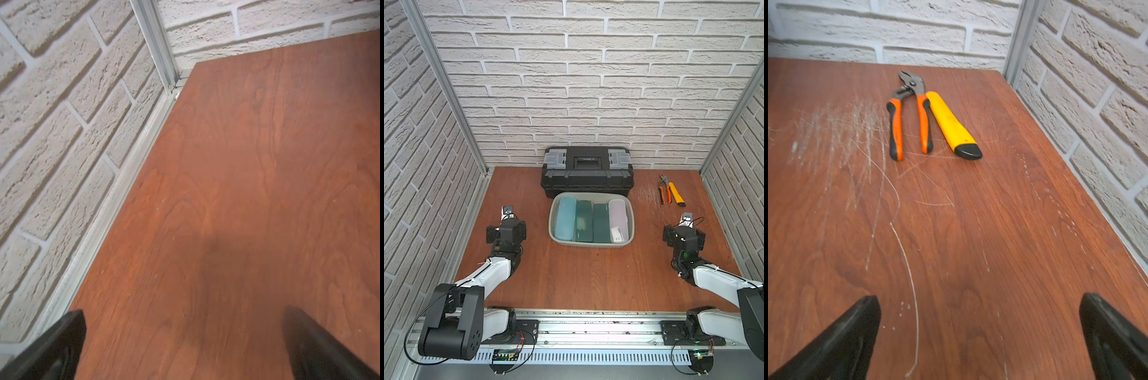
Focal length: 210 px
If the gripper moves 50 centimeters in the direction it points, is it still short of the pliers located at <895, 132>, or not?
No.
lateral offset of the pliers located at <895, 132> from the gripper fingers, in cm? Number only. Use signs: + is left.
+11.0
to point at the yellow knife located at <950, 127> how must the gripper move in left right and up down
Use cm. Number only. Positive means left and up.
[+4.9, +2.6]
